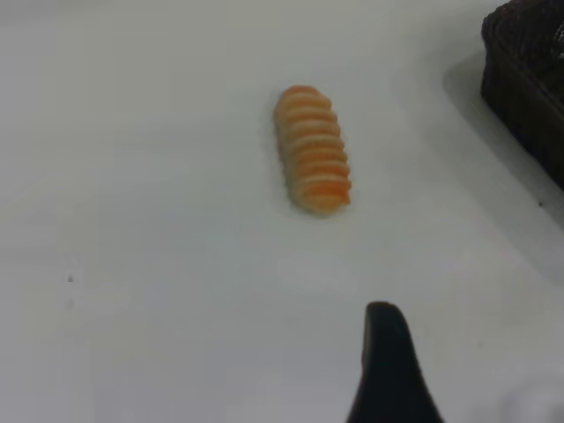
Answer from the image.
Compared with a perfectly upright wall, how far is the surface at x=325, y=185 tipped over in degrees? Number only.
72
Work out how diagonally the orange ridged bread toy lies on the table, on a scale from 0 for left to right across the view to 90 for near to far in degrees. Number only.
80
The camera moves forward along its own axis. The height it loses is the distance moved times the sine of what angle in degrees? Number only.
63
